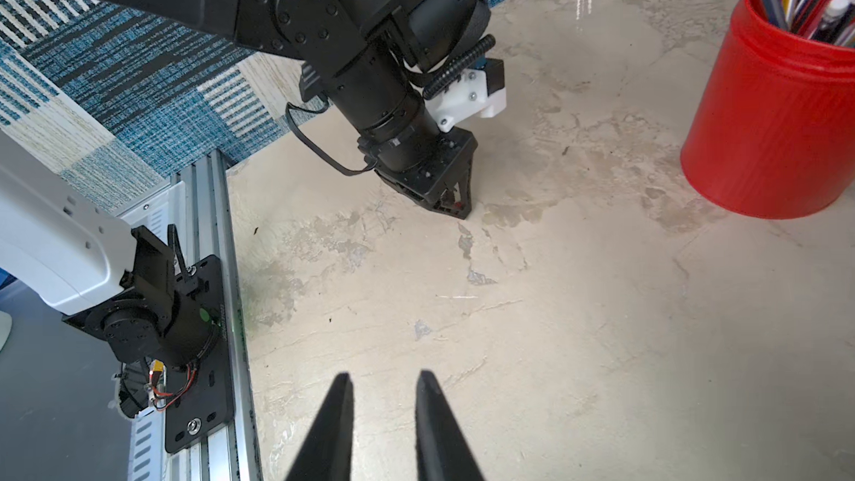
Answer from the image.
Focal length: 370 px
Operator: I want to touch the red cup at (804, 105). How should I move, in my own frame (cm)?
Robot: Right 25.7 centimeters, up 2.9 centimeters, forward 16.4 centimeters
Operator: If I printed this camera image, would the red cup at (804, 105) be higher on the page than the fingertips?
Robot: Yes
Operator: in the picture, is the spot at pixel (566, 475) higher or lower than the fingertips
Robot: Lower
